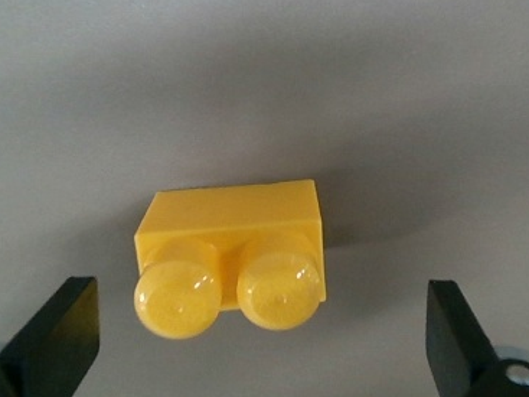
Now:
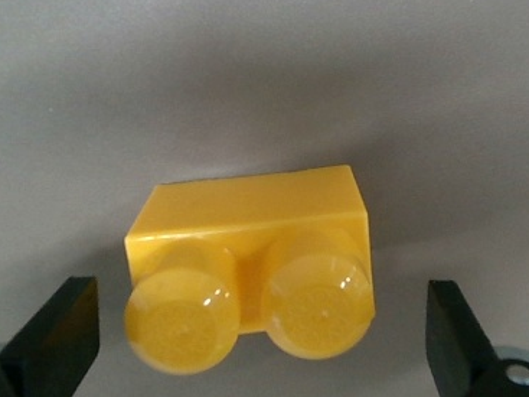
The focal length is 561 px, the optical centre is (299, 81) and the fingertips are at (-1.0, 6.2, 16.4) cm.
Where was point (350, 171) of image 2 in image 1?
[314, 184]
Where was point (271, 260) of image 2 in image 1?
[246, 255]
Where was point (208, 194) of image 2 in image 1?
[199, 201]
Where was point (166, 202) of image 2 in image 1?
[166, 206]
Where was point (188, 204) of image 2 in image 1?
[183, 208]
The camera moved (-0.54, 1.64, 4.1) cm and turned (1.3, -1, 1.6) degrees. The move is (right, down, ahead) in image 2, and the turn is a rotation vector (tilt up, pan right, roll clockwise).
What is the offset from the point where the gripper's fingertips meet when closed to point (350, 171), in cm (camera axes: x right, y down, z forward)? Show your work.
In image 1: (314, 184)
Lens distortion: small
With the camera's turn undone = (314, 184) rotated by (-1.3, 1, -1.6) degrees = (327, 197)
Parallax in y = 197 − 171 = 26 px
Pixels from centre = 197 − 81 = 116 px
Depth = (focal length × move down − pixels from centre × move ahead) ÷ parallax = (561 × 1.64 − 116 × 4.1) ÷ 26 = (920.04 − 475.6) ÷ 26 = 444.44 ÷ 26 = 17.1 cm
Right of the camera = (x − centre x) × depth ÷ focal length = (350 − 299) × 17.1 ÷ 561 = 1.6 cm
Down from the camera = (y − centre y) × depth ÷ focal length = (171 − 81) × 17.1 ÷ 561 = 2.7 cm
Offset = (right, down, depth) − fingertips = (1.6, 2.7, 17.1) − (-1.0, 6.2, 16.4) = (2.6, -3.5, 0.7) cm
Between the fingers? no
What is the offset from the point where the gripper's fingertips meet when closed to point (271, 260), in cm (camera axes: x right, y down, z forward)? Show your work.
In image 1: (246, 255)
Lens distortion: small, but there's too little parallax to triangulate reliably
Estimated depth ≈ 13.3 cm
Right of the camera = (x − centre x) × depth ÷ focal length = (271 − 299) × 13.3 ÷ 561 = -0.7 cm
Down from the camera = (y − centre y) × depth ÷ focal length = (260 − 81) × 13.3 ÷ 561 = 4.2 cm
Offset = (right, down, depth) − fingertips = (-0.7, 4.2, 13.3) − (-1.0, 6.2, 16.4) = (0.3, -2.0, -3.1) cm
Between the fingers? no
